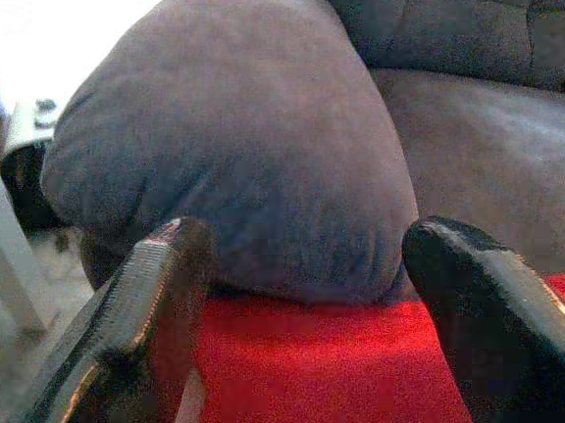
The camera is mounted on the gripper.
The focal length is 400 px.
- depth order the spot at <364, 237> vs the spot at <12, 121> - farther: spot at <12, 121>
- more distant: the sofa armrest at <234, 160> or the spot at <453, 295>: sofa armrest at <234, 160>
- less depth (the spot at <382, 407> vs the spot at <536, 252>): spot at <382, 407>
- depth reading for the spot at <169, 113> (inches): 8.6
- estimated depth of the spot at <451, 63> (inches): 26.8
